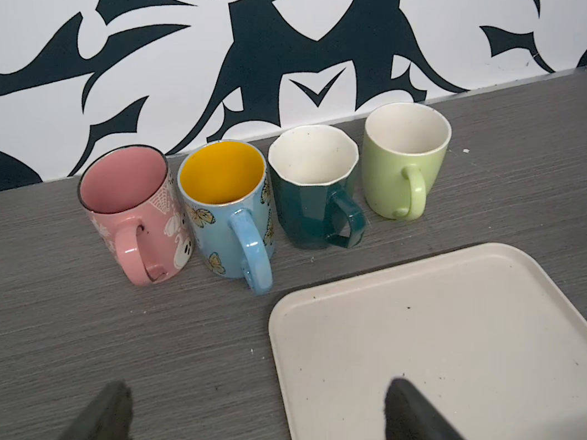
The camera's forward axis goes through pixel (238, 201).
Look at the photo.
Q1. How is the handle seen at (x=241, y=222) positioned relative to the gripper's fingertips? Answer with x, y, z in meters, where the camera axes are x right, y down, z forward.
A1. (-0.009, -0.026, 0.225)

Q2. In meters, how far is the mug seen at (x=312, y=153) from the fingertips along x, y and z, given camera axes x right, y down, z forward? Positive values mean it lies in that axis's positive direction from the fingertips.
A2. (0.062, -0.088, 0.297)

